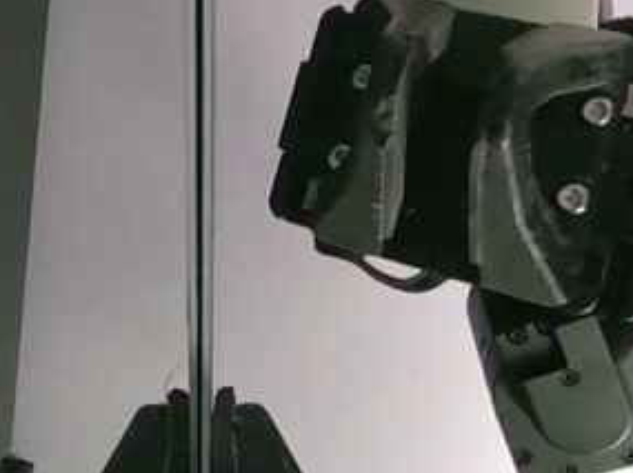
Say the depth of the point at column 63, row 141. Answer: 28.7in.
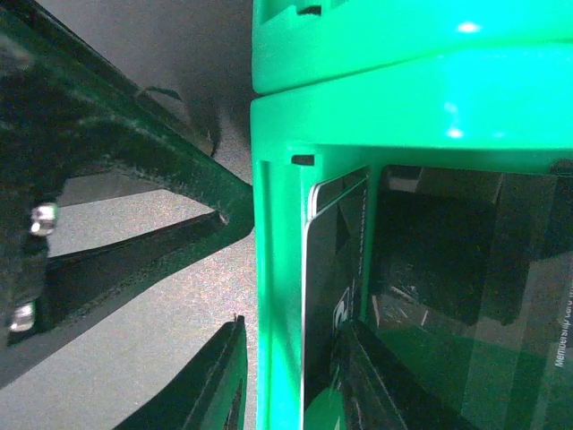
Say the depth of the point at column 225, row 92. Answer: 4.9in.
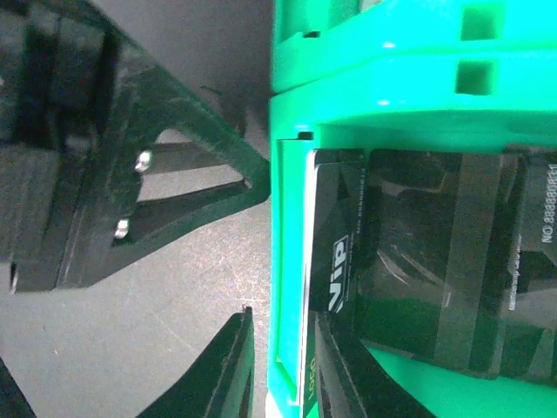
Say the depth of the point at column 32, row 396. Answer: 10.2in.
